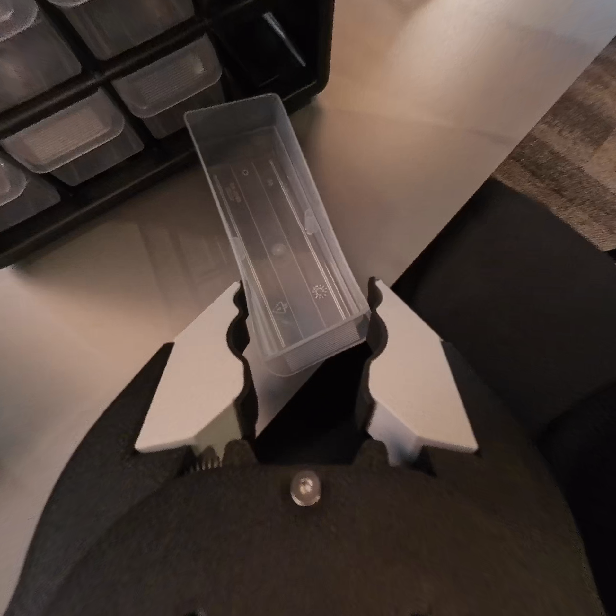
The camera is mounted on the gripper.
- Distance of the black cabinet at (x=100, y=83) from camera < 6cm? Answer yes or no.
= no
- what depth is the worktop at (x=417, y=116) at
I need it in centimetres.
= 19.6
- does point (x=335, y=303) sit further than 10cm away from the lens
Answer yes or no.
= yes
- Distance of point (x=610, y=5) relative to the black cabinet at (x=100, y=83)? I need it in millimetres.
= 385
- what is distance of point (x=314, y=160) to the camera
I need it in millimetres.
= 191
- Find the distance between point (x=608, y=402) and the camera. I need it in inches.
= 6.1
